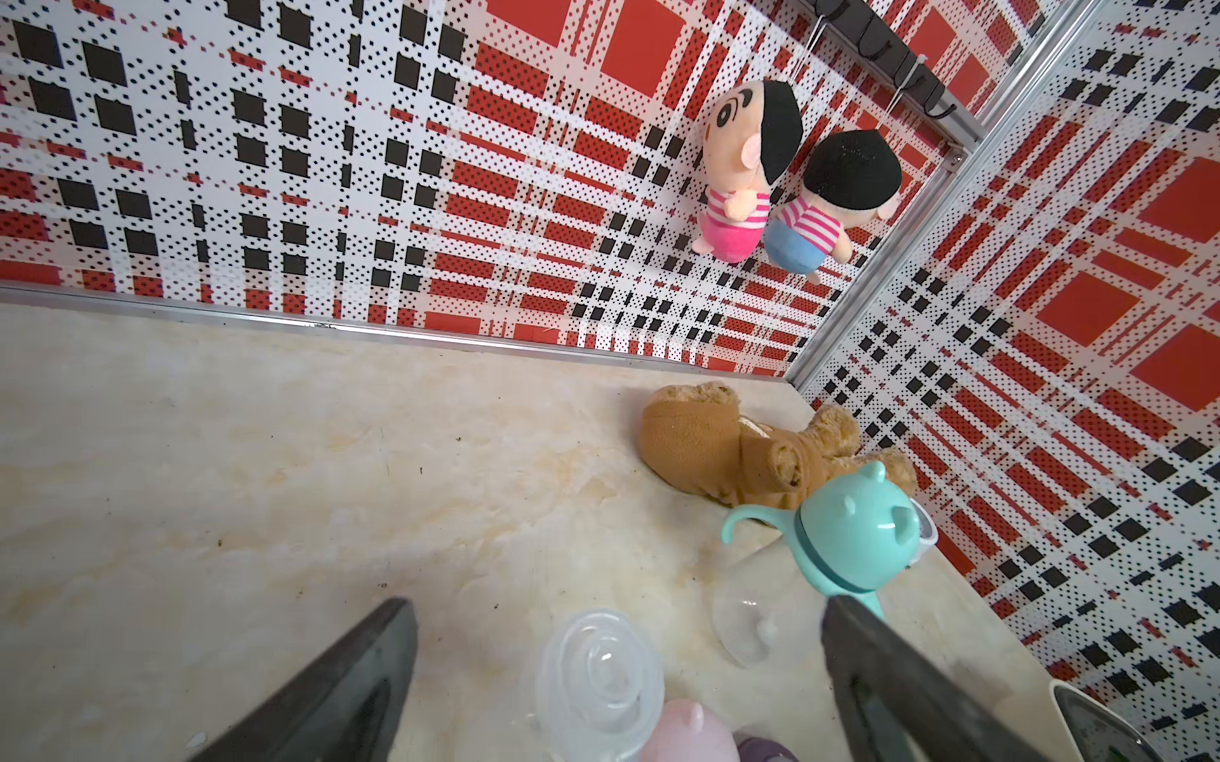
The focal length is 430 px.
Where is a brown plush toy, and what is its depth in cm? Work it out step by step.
Position in the image: (722, 456)
Edge pixels: (642, 427), (916, 481)
Apparent span = √((916 - 642)² + (481 - 427)²) = 279 px
Real span ≈ 30.5 cm
Depth = focal length × real span / apparent span = 430 × 30.5 / 279 = 47.0 cm
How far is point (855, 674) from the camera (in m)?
0.082
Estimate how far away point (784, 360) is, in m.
0.869
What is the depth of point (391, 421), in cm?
39.2
